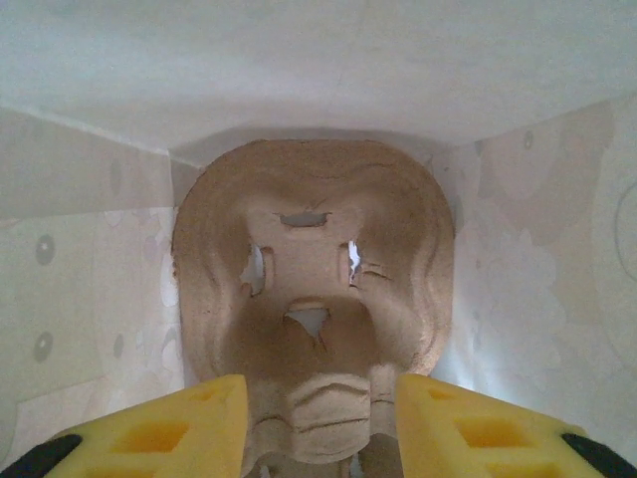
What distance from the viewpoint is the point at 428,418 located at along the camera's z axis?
0.07 metres

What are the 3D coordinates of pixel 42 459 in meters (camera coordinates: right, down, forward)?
(-0.041, 0.032, 0.057)

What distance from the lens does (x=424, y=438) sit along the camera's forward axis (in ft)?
0.22

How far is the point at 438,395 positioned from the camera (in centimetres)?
7.7

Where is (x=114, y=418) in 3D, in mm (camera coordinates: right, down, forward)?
(-36, 31, 69)

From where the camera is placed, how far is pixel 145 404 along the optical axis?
7.4 cm

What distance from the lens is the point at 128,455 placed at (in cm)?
5.8

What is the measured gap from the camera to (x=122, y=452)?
0.198 ft

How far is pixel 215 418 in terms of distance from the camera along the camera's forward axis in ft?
0.23

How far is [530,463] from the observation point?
5.8cm

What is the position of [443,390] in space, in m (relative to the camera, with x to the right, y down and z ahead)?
(0.025, 0.030, 0.079)

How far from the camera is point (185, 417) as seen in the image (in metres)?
0.07
